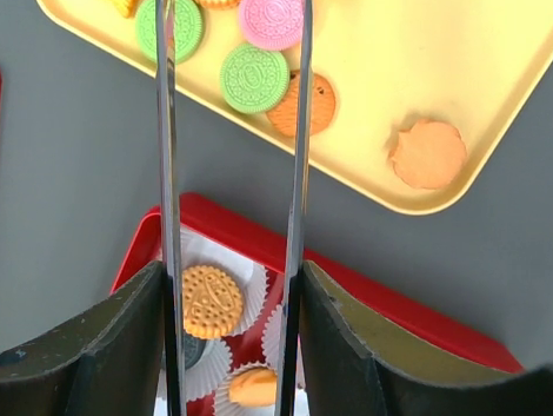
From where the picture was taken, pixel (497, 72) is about 0.28 m away.
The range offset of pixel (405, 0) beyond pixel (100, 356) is 0.20 m.
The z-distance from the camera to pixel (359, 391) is 0.08 m.
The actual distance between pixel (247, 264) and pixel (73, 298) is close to 0.14 m.
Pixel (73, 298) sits 0.33 m from the camera.
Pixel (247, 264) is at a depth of 0.30 m.
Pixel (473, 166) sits 0.28 m from the camera.
